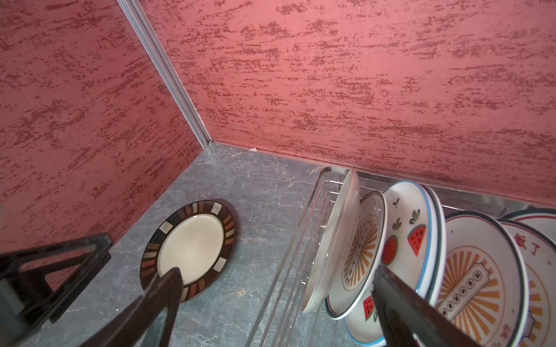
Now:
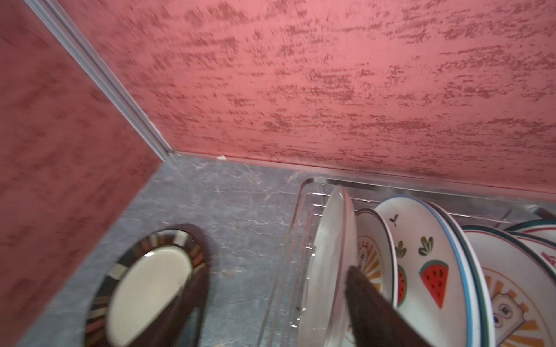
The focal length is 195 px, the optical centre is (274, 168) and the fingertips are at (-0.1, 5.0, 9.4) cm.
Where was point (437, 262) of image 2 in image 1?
[420, 226]
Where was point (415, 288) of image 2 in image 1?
[402, 249]
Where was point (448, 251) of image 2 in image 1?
[425, 215]
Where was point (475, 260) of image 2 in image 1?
[442, 221]
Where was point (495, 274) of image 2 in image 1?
[475, 249]
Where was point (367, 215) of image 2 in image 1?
[374, 196]
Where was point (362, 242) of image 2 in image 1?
[367, 219]
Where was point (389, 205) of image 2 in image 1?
[394, 191]
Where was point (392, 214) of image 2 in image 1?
[395, 198]
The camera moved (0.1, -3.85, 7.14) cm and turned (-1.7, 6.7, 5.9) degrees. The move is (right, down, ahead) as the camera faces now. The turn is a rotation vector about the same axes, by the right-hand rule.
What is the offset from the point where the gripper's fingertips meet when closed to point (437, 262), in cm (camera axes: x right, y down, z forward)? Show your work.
Match in image 1: (420, 226)
Lens distortion: small
Corrected for the turn = (420, 226) rotated by (1.7, -6.7, -5.9) degrees = (391, 203)
Disparity in y = 203 - 262 = -59 px
Pixels from centre = 203 - 168 = 35 px
Depth = (focal length · move down - pixels from centre · move ahead) / disparity = (195 · (-3.85) - 35 · 7.14) / (-59) = (-750.75 - 249.9) / (-59) = -1000.65 / (-59) = 17.0 cm
Right of the camera ≈ 14.2 cm
Down from the camera ≈ 7.6 cm
From the fingertips = (right, down, depth) - fingertips = (14.2, 7.6, 17.0) - (-0.1, 5.0, 9.4) = (14.3, 2.6, 7.6) cm
Would the fingertips close on that exact spot? no
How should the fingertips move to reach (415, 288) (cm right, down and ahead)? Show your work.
Match in image 1: (402, 249)
Lens distortion: small
Corrected for the turn = (402, 249) rotated by (1.7, -6.7, -5.9) degrees = (377, 226)
Disparity in y = 226 - 288 = -62 px
Pixels from centre = 226 - 168 = 58 px
Depth = (focal length · move down - pixels from centre · move ahead) / disparity = (195 · (-3.85) - 58 · 7.14) / (-62) = (-750.75 - 414.12) / (-62) = -1164.87 / (-62) = 18.8 cm
Right of the camera ≈ 13.6 cm
Down from the camera ≈ 10.8 cm
From the fingertips = (right, down, depth) - fingertips = (13.6, 10.8, 18.8) - (-0.1, 5.0, 9.4) = (13.7, 5.8, 9.4) cm
Would the fingertips close on that exact spot? no
